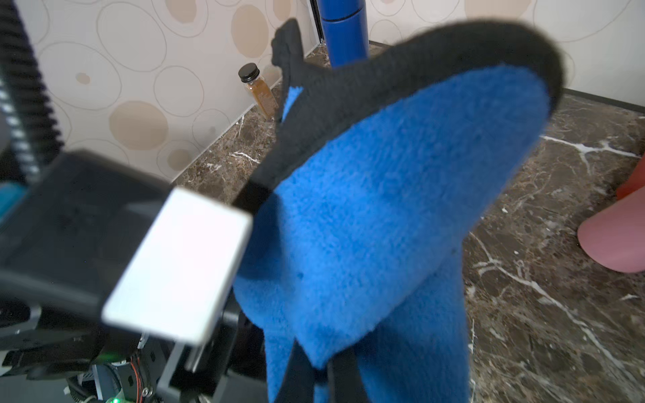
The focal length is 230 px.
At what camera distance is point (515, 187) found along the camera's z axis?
33.3 cm

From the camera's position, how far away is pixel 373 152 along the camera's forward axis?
5.7 cm

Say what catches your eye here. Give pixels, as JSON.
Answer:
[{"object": "cloth", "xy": [383, 209]}]

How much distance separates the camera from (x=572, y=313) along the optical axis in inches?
10.10

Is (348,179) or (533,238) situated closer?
(348,179)

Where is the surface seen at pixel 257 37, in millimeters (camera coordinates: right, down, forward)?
(-166, -394, 588)

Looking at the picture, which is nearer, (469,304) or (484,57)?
(484,57)

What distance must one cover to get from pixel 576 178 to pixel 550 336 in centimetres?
21.0

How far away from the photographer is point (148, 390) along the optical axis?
0.326 m

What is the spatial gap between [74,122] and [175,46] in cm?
23.5

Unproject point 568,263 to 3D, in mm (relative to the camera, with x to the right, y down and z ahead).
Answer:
(303, 73, 277)

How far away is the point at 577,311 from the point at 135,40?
2.566ft

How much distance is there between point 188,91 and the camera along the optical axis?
536 mm

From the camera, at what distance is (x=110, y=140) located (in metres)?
0.476

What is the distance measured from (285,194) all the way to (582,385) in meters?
0.366

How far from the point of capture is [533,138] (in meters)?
0.055

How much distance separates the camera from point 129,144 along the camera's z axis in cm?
50.4
